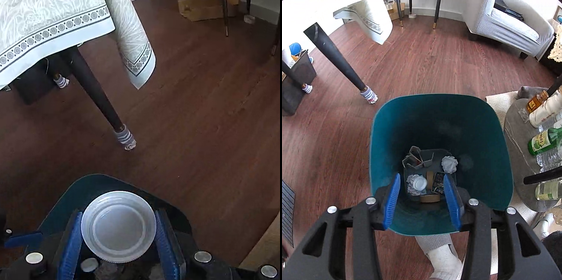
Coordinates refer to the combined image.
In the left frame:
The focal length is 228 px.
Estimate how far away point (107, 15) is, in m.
0.327
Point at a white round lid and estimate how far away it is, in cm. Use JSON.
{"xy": [118, 227], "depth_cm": 12.1}
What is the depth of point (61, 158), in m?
0.809
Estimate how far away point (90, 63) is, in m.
1.150
